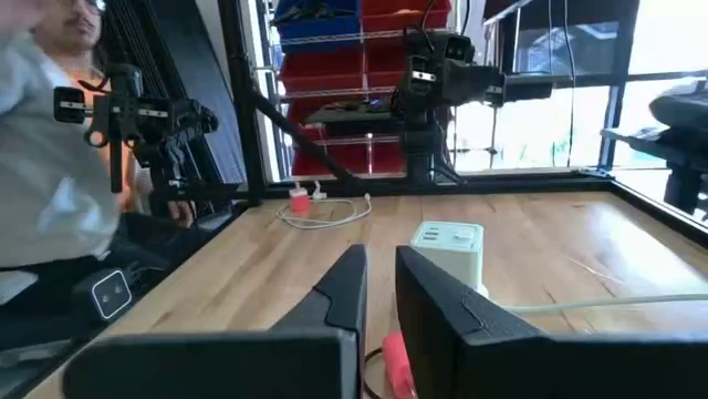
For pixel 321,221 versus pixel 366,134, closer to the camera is pixel 321,221.
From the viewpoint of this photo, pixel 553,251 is 48.8 centimetres away.
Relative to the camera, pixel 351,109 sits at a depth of 114.1 centimetres.
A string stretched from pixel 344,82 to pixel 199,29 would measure 147.0 centimetres.
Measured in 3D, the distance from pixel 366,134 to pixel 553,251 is 69.5 centimetres.
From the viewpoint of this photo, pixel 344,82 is 202.8 centimetres away.
